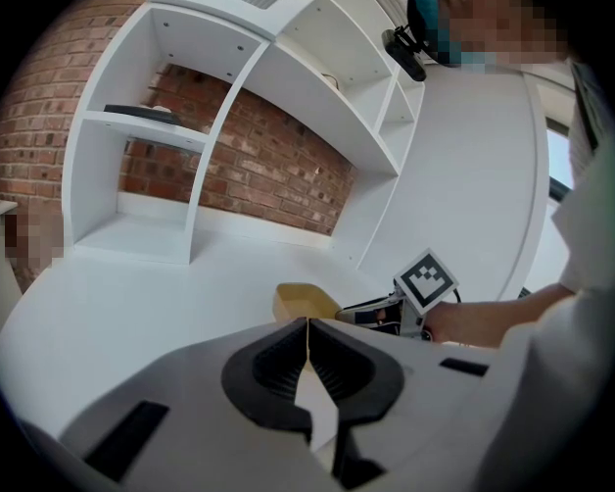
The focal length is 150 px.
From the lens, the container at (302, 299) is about 316 mm away.
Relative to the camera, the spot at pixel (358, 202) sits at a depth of 777 mm.
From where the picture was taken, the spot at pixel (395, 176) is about 633 mm away.
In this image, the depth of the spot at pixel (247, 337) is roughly 68 mm.
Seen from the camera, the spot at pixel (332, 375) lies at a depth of 73 mm.
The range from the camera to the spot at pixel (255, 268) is 387 mm.
